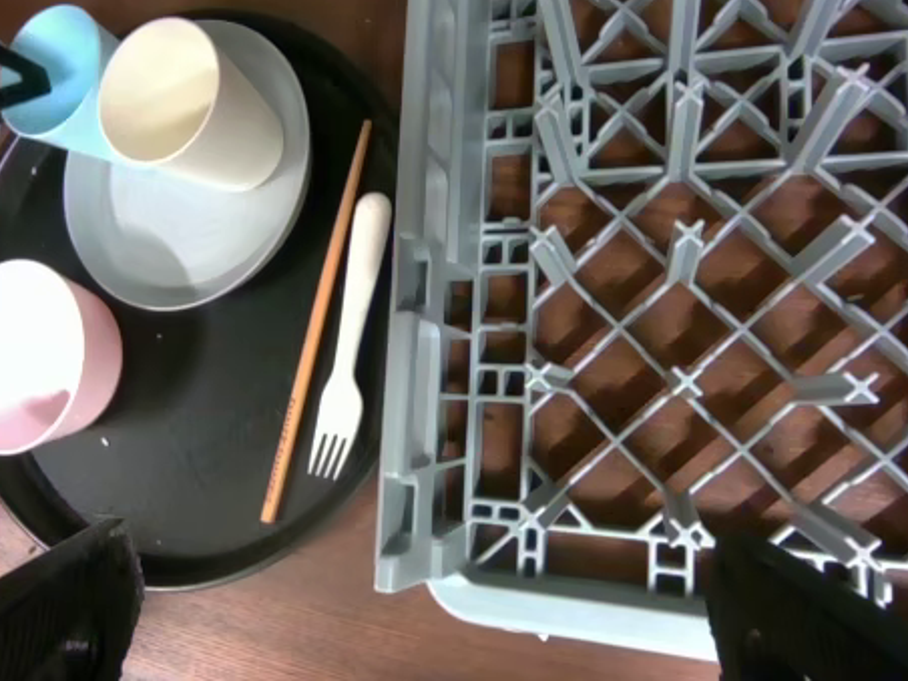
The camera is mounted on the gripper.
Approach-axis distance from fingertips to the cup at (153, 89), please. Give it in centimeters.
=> 31.0 cm more.
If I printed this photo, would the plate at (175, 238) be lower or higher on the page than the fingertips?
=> In the photo, the plate at (175, 238) appears higher than the fingertips.
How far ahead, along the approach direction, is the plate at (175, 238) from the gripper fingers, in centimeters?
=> Roughly 33.5 cm ahead of the tips.
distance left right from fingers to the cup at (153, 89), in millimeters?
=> From here, 148 mm left.
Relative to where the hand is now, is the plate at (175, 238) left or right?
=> Hmm, left.
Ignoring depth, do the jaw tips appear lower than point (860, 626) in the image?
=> No.
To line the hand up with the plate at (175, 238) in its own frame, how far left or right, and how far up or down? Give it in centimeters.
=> It's 15.8 cm left and 5.7 cm down in the gripper's frame.
